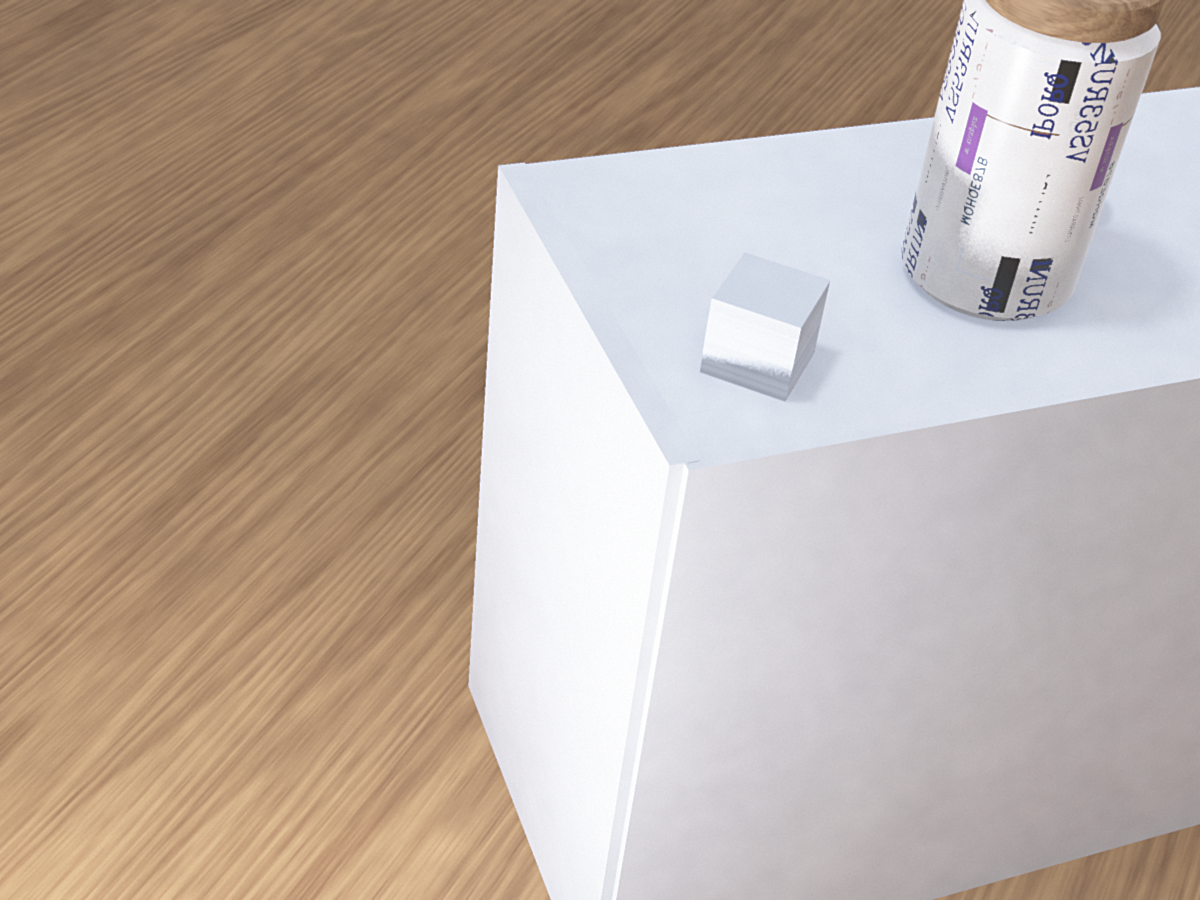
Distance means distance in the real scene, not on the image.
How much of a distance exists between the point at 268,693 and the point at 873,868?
34.4 cm

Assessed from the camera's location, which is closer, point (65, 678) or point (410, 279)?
point (65, 678)

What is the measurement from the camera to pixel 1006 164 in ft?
2.01

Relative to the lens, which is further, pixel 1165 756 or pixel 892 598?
pixel 1165 756

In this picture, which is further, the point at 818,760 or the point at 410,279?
the point at 410,279

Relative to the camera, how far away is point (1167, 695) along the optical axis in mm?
806

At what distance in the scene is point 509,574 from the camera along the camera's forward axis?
813 mm

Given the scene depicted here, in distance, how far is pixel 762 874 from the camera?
783mm

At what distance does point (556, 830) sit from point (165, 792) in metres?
0.21

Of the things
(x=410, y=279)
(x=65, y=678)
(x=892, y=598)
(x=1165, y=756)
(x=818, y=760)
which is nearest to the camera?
(x=892, y=598)

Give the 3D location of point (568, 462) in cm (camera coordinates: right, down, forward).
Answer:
(-1.3, 0.5, 69.1)

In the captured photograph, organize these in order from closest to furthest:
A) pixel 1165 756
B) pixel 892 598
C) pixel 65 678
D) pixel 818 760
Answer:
1. pixel 892 598
2. pixel 818 760
3. pixel 1165 756
4. pixel 65 678

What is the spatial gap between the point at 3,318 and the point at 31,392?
3.38 inches

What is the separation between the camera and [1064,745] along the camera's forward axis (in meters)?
0.80

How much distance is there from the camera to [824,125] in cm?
145.5

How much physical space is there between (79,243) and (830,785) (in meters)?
0.75

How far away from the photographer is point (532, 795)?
2.765 feet

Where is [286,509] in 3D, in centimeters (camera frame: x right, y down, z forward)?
(-19.6, 3.7, 103.6)

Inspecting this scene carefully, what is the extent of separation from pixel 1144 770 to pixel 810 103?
0.80 m

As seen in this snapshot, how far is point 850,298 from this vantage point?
26.24 inches

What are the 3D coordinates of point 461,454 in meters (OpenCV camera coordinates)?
(-0.091, 0.003, 1.089)

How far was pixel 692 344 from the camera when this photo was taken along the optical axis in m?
0.63

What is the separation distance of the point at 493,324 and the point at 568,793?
0.22 m
